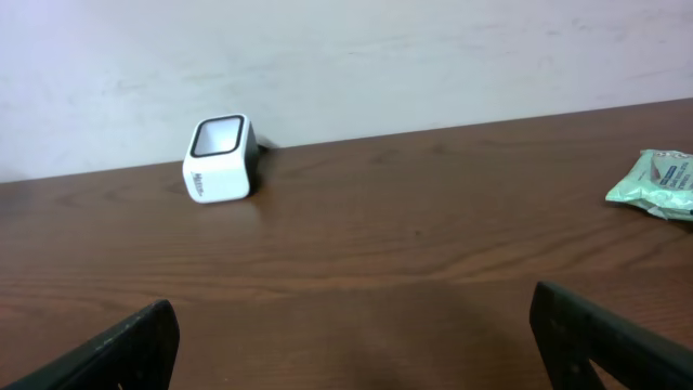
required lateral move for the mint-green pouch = right
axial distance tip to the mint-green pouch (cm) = 24.0
